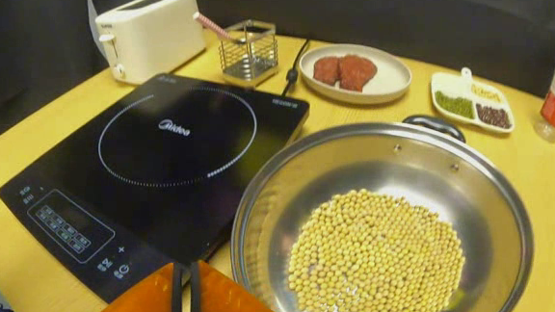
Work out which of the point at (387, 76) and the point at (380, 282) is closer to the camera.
The point at (380, 282)
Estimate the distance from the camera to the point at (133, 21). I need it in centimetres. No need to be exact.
44 cm
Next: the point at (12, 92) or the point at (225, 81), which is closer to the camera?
The point at (225, 81)
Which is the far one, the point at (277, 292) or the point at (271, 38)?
The point at (271, 38)
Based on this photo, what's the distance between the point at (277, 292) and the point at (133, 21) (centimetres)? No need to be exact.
50 cm
